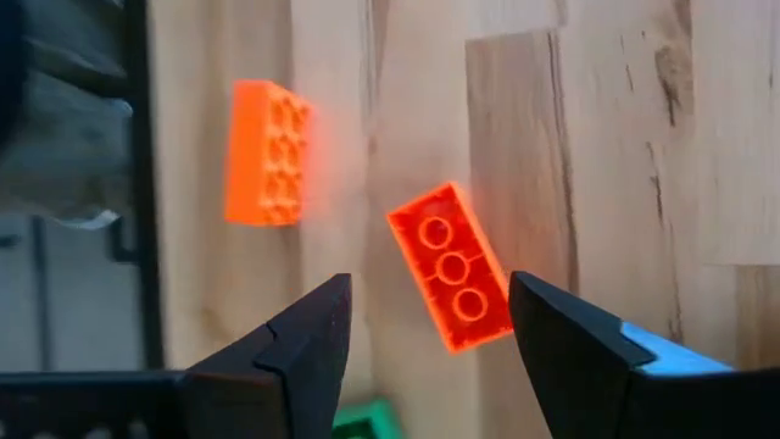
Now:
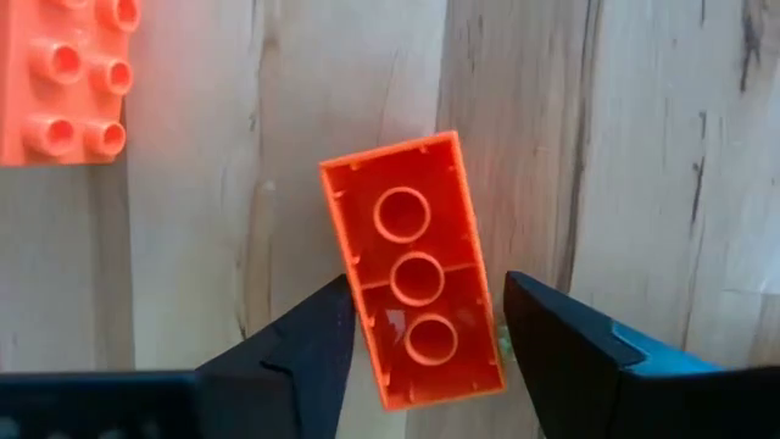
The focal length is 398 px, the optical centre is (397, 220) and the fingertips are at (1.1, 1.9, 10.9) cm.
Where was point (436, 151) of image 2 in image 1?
[446, 194]
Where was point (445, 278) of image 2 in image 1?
[469, 266]
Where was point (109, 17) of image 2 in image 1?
[294, 149]
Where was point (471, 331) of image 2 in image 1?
[491, 295]
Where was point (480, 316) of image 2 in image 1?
[495, 284]
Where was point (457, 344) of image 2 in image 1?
[486, 305]
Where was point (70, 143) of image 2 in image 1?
[279, 214]
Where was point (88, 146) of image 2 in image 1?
[286, 215]
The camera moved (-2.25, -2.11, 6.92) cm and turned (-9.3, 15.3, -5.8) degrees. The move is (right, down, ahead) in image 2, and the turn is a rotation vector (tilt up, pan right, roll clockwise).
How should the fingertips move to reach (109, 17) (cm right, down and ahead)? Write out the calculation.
Same point in image 1: (294, 149)
Lens distortion: too large to triangulate
Depth ≈ 9.4 cm
Right of the camera = (x - centre x) · depth / focal length = (109 - 397) · 9.4 / 398 = -6.8 cm
Down from the camera = (y - centre y) · depth / focal length = (17 - 220) · 9.4 / 398 = -4.8 cm
From the fingertips = (right, down, depth) - fingertips = (-6.8, -4.8, 9.4) - (1.1, 1.9, 10.9) = (-7.9, -6.7, -1.5) cm
Would closing now pinch that exact spot? no
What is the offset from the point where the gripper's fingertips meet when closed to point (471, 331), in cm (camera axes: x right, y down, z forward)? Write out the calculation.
Same point in image 1: (491, 295)
Lens distortion: small
With the camera's turn undone = (491, 295) rotated by (9.3, -15.3, 5.8) degrees = (378, 232)
Disparity in y = 232 - 331 = -99 px
Pixels from centre = 232 - 220 = 12 px
Depth = (focal length · move down - pixels from centre · move ahead) / disparity = (398 · (-2.11) - 12 · 6.92) / (-99) = (-839.78 - 83.04) / (-99) = -922.82 / (-99) = 9.3 cm
Right of the camera = (x - centre x) · depth / focal length = (471 - 397) · 9.3 / 398 = 1.7 cm
Down from the camera = (y - centre y) · depth / focal length = (331 - 220) · 9.3 / 398 = 2.6 cm
From the fingertips = (right, down, depth) - fingertips = (1.7, 2.6, 9.3) - (1.1, 1.9, 10.9) = (0.6, 0.7, -1.6) cm
Would closing now pinch that exact spot? yes
